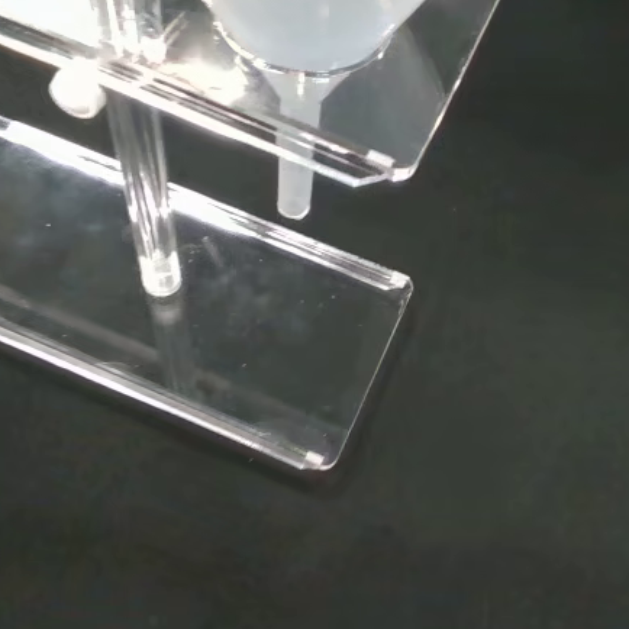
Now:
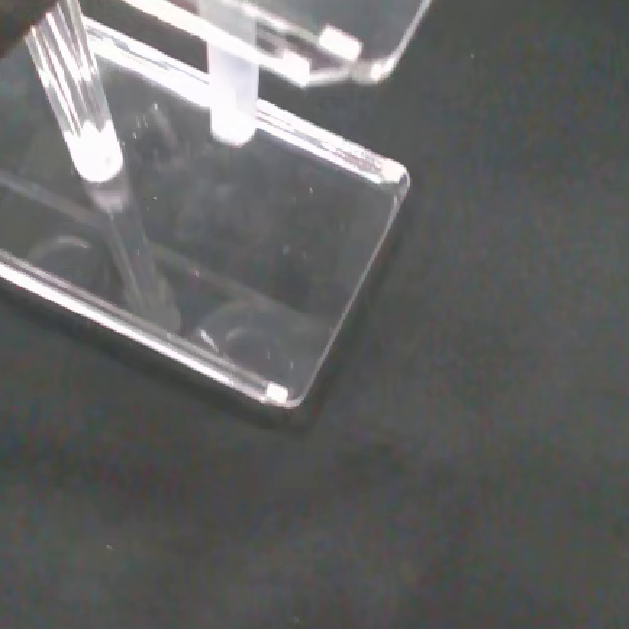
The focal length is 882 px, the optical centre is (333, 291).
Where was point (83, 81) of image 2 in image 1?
[160, 218]
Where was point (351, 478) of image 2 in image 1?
[374, 530]
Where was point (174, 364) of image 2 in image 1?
[225, 440]
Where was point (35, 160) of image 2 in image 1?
[111, 282]
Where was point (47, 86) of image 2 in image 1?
[134, 221]
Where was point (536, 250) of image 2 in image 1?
[519, 341]
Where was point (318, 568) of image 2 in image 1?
[349, 605]
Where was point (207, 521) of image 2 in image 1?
[256, 567]
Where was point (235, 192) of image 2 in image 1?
[271, 301]
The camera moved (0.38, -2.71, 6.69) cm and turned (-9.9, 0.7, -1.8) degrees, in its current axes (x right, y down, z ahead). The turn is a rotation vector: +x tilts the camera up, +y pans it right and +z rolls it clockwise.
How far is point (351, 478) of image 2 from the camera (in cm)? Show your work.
Match in image 1: (374, 530)
Lens distortion: small
Without the rotation = (374, 530) rotated by (9.9, -0.7, 1.8) degrees = (357, 373)
Parallax in y = 373 - 478 = -105 px
Pixels from centre = 373 - 291 = 82 px
Depth = (focal length * move down - pixels from centre * move ahead) / parallax = (882 * (-2.71) - 82 * 6.69) / (-105) = (-2390.22 - 548.58) / (-105) = -2938.8 / (-105) = 28.0 cm
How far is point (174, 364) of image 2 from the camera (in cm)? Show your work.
Match in image 1: (225, 440)
Lens distortion: small
Without the rotation = (225, 440) rotated by (9.9, -0.7, 1.8) degrees = (213, 283)
Parallax in y = 283 - 364 = -81 px
Pixels from centre = 283 - 291 = -8 px
Depth = (focal length * move down - pixels from centre * move ahead) / parallax = (882 * (-2.71) - (-8) * 6.69) / (-81) = (-2390.22 - (-53.52)) / (-81) = -2336.7 / (-81) = 28.8 cm
